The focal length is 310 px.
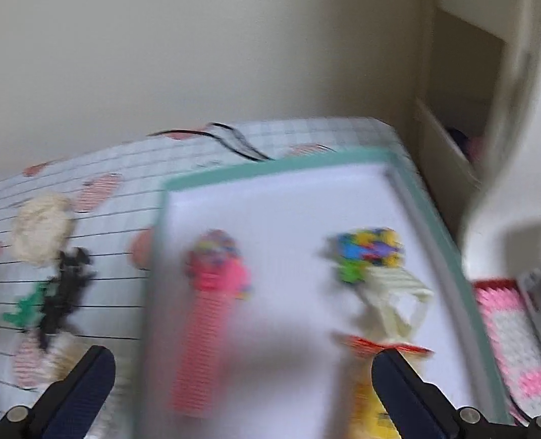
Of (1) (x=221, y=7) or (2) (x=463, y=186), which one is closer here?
(2) (x=463, y=186)

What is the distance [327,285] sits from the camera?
8.95 inches

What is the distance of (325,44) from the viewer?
39.3 cm

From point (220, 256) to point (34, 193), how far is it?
1.211ft

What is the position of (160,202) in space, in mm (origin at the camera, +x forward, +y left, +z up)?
(271, 99, 17)

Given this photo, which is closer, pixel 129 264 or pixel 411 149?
pixel 129 264

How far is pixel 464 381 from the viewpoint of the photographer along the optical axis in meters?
0.163

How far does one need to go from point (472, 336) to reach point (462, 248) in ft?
0.298

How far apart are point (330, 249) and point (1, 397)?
331mm

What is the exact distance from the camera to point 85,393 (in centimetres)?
7.0

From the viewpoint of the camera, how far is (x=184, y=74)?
0.421m

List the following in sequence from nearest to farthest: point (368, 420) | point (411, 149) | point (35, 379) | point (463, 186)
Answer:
point (368, 420)
point (35, 379)
point (463, 186)
point (411, 149)

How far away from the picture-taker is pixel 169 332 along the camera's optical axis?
21.1 cm

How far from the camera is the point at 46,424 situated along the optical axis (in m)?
0.048

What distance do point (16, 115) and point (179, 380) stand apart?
577 millimetres

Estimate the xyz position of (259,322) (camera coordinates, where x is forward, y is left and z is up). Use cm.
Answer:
(21.2, 0.7, -7.3)

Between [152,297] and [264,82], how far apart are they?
14.00 inches

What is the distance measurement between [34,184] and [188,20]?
345 millimetres

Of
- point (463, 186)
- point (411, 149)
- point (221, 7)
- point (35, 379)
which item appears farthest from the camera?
point (411, 149)

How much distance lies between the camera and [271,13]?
0.361m

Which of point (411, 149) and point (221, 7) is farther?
point (411, 149)

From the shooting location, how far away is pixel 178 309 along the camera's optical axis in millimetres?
223

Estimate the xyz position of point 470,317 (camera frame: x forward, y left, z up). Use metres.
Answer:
(0.177, -0.143, -0.063)
